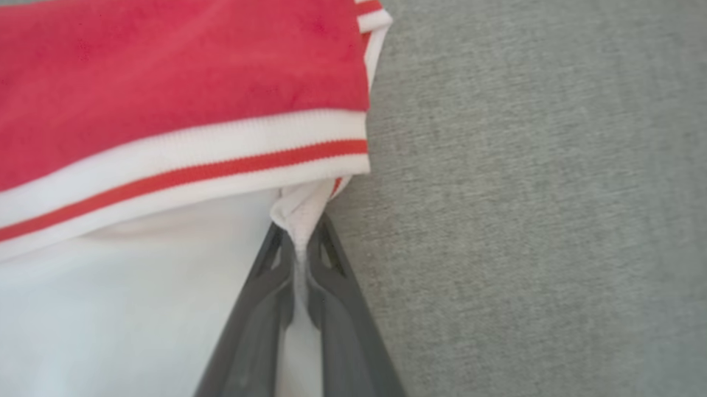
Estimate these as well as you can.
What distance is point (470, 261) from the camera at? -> Maybe 11 centimeters.
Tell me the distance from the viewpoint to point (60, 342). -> Its depth is about 9 centimeters.
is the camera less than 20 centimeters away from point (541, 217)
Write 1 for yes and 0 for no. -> 1
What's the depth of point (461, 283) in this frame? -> Looks like 11 centimeters.
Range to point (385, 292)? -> The depth is 10 centimeters.
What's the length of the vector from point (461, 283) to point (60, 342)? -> I get 11 centimeters.
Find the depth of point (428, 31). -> About 11 centimeters.
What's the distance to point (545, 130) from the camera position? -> I'd estimate 11 centimeters.
